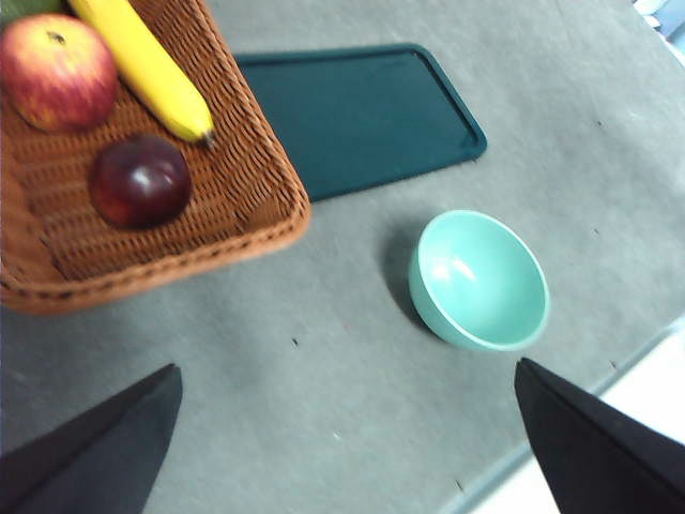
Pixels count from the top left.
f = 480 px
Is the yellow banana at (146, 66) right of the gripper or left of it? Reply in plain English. With respect to the fingers, the yellow banana at (146, 66) is located on the left.
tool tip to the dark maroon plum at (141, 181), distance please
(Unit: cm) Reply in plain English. Measured from the fingertips, the dark maroon plum at (141, 181) is 23.0 cm away.
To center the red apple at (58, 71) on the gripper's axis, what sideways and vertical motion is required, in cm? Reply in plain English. The sideways and vertical offset from the gripper's axis to the red apple at (58, 71) is 18.3 cm left and 7.4 cm up.
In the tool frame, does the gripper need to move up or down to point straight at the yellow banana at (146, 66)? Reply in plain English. To aim directly at the yellow banana at (146, 66), the end effector must shift, in its own frame, up.
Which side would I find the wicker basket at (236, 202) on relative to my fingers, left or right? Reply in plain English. Aligning the TCP with the wicker basket at (236, 202) requires a shift to the left.
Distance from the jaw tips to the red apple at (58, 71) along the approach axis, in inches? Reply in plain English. The remaining forward travel before the fingers are even with the red apple at (58, 71) is 8.7 in.
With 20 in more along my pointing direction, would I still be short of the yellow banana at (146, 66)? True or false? False
